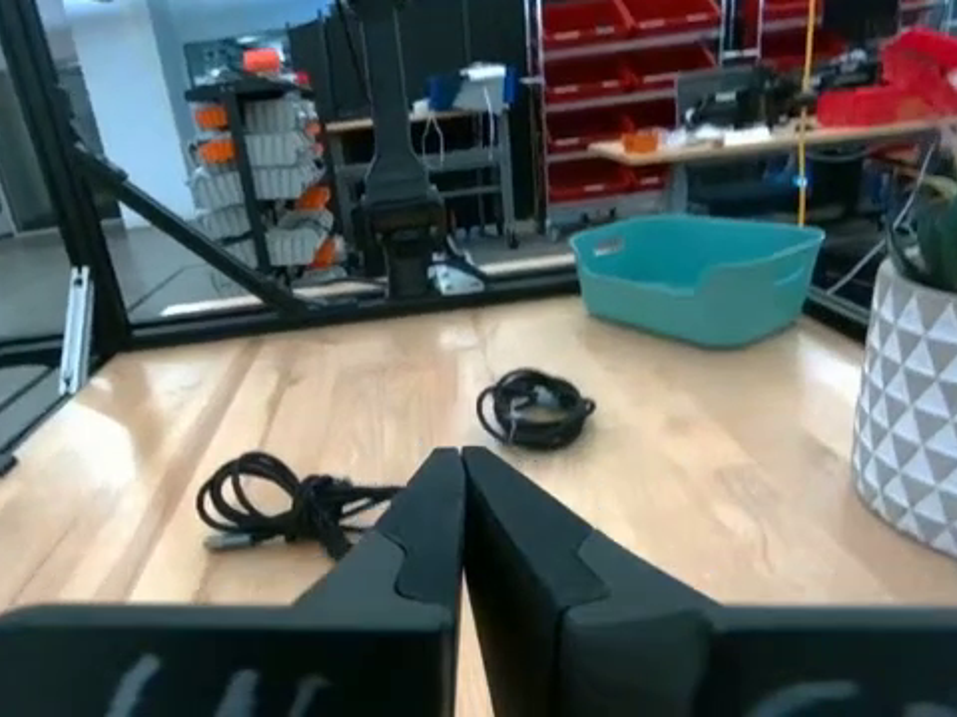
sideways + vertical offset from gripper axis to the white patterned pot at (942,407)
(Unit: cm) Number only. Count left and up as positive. -22.7, -6.0
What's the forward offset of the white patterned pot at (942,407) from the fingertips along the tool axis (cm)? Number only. 15.7
